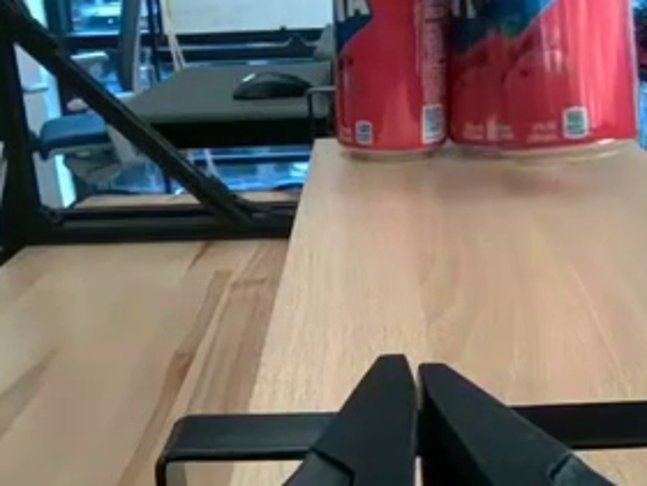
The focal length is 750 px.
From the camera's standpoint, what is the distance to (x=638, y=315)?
22.4 cm

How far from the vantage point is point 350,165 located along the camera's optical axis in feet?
1.348

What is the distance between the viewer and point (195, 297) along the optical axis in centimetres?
63.4

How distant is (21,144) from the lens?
0.761m

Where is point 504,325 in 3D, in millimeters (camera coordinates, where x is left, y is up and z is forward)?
(-55, -25, 223)

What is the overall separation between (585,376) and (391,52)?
0.232 metres

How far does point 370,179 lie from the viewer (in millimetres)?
383

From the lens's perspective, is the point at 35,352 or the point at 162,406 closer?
the point at 162,406

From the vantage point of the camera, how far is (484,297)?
242 mm

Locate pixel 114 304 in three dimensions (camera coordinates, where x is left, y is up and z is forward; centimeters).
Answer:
(17.2, -5.1, 62.7)

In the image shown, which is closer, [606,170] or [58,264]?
[606,170]

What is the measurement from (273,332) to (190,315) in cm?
38.6

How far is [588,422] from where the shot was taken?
0.168m

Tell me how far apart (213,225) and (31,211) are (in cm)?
18.6

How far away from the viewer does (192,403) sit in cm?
46.9

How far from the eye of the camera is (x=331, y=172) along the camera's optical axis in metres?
0.402

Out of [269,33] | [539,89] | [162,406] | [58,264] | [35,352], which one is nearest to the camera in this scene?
[539,89]

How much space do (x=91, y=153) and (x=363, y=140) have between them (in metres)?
3.005

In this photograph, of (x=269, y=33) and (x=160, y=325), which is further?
(x=269, y=33)

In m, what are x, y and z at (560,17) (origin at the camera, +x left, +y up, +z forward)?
(-0.103, 0.098, 0.323)

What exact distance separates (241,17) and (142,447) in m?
3.337

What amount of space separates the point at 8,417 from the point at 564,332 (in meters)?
0.373

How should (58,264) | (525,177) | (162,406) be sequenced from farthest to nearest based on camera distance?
(58,264), (162,406), (525,177)
